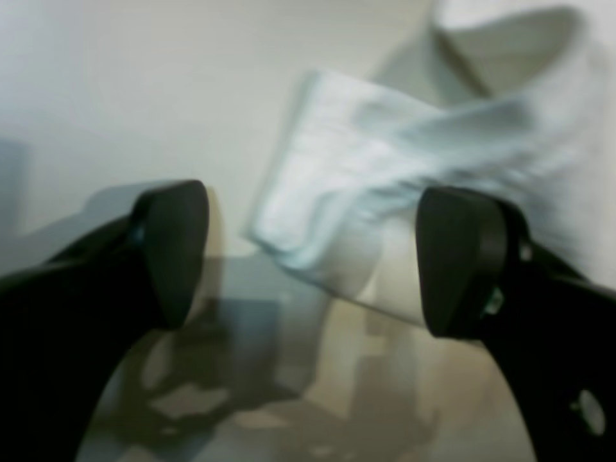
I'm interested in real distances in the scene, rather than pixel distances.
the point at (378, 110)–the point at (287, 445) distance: 126 millimetres
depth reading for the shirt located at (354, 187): 117 millimetres
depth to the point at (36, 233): 101 millimetres
